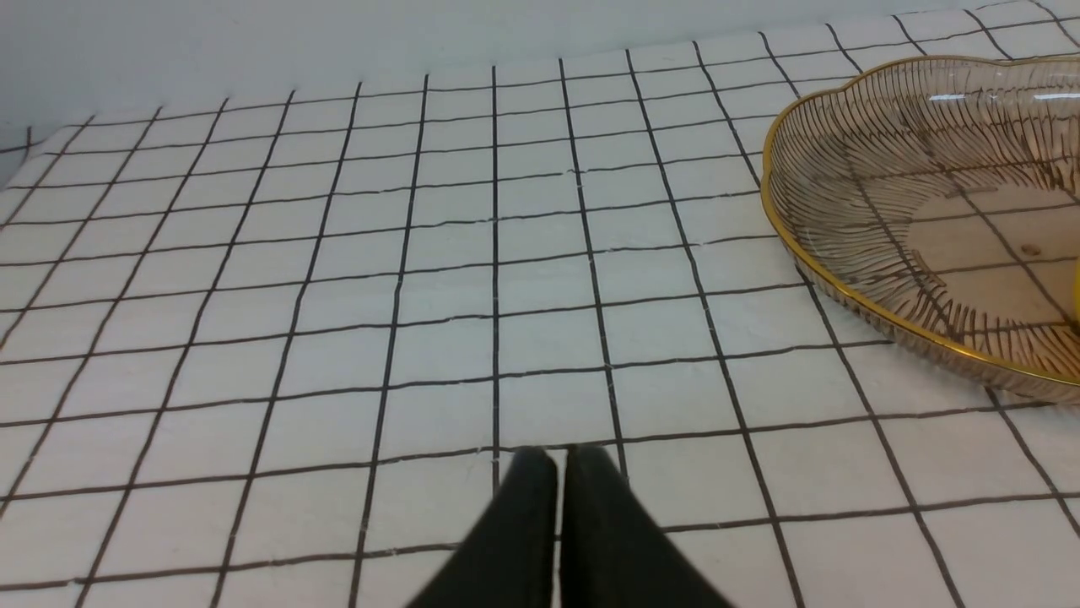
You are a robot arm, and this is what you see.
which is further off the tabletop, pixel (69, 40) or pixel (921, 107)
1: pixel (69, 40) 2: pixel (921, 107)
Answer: 1
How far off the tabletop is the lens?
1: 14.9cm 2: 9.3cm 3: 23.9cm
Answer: 3
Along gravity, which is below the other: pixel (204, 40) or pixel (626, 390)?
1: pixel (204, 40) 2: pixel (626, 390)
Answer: 2
